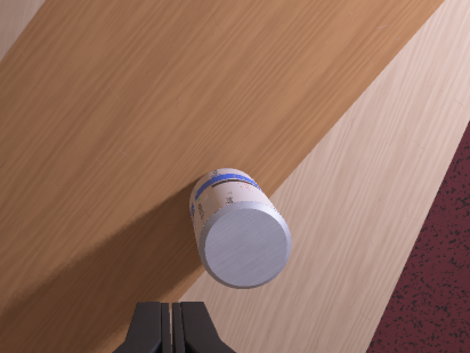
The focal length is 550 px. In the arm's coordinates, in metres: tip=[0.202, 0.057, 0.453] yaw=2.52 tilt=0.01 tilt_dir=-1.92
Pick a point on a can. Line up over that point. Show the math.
Can: pixel (237, 230)
Going straight down, the gripper lands at: (160, 128)
Offset right in the image ≈ 0.052 m
Offset up in the image ≈ -0.056 m
Image right, in the arm's axes = (cos(yaw), sin(yaw)) = (cos(2.52), sin(2.52)) = (-0.813, 0.582)
Image up, in the arm's axes = (-sin(yaw), cos(yaw)) = (-0.582, -0.813)
Move = offset right × image right + offset up × image up = 0.052 × (-0.813, 0.582) + (-0.056) × (-0.582, -0.813) = (-0.010, 0.076) m
Goal = tip + move = (0.202, 0.057) + (-0.010, 0.076) = (0.192, 0.133) m
Distance to move = √((-0.010)² + 0.076²) = 0.077 m
Lined up before moving (within 0.02 m)? 0.077 ≥ 0.02, so no
